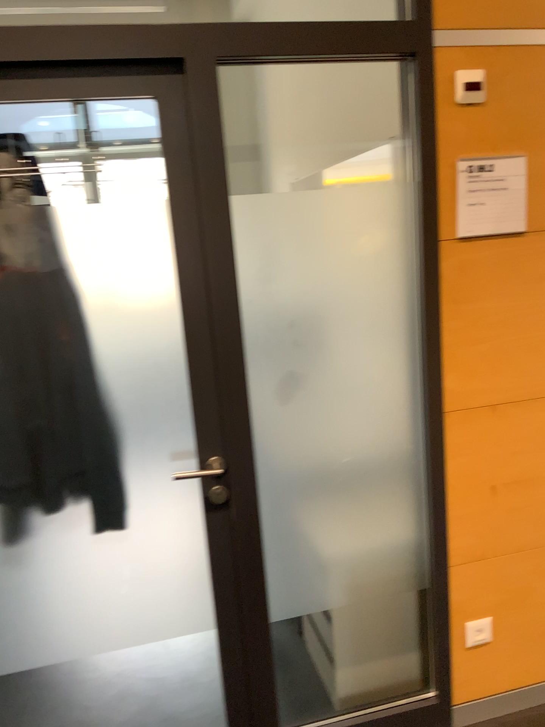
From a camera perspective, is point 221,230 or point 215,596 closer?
point 221,230

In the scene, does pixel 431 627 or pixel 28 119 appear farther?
pixel 431 627

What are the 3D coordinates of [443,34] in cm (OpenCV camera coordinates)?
(46, -86, 160)

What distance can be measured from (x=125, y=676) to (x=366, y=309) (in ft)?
5.72

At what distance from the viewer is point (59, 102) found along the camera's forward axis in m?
1.43

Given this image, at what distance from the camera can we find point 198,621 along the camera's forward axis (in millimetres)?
1761

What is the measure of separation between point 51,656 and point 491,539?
1.35 metres

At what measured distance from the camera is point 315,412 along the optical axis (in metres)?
1.71

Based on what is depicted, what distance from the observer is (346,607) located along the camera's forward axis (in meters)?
1.99

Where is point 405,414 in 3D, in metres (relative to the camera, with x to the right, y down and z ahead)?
(0.40, 0.18, 1.79)

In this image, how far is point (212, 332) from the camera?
1575mm

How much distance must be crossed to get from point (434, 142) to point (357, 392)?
0.72 meters

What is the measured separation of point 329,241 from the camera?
5.39 feet

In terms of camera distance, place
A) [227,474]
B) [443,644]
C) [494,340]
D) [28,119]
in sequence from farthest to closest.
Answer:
[443,644]
[494,340]
[227,474]
[28,119]

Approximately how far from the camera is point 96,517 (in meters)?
1.65

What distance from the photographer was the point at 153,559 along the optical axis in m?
1.69

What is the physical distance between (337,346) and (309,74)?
2532 mm

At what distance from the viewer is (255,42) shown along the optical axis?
1480 mm

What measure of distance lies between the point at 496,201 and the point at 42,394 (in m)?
1.36

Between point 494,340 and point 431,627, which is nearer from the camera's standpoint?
point 494,340

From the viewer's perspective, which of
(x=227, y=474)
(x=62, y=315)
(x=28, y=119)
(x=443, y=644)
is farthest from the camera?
(x=443, y=644)

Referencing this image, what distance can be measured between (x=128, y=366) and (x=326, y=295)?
22.4 inches

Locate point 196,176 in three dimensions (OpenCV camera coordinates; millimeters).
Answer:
(-188, -448, 1505)
